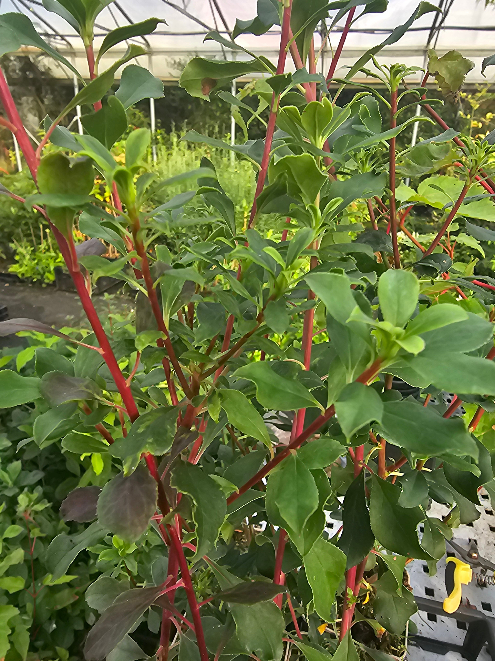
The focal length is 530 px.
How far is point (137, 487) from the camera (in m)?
0.40
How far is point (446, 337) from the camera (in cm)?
32.5
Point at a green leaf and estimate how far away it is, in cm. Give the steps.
Position in the image: (425, 431)
Opposite edges: (383, 416), (476, 448)
Size in the image = √((476 - 383)² + (448 - 416)²) = 98 px
Actual size ≈ 6.1 cm
Distance = focal length × actual size / size in the image = 530 × 6.1 / 98 = 33.0 cm
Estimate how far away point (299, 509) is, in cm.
36.0
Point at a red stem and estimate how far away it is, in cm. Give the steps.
Position in the image: (393, 178)
Opposite edges: (393, 91), (395, 267)
Size in the image = √((395 - 393)² + (267 - 91)²) = 176 px
Actual size ≈ 18.6 cm
Distance = focal length × actual size / size in the image = 530 × 18.6 / 176 = 56.0 cm
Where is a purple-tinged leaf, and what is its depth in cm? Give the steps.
Position in the image: (128, 504)
Opposite edges: (115, 534), (143, 467)
Size in the image = √((143 - 115)² + (534 - 467)²) = 73 px
Actual size ≈ 5.3 cm
Distance = focal length × actual size / size in the image = 530 × 5.3 / 73 = 38.5 cm
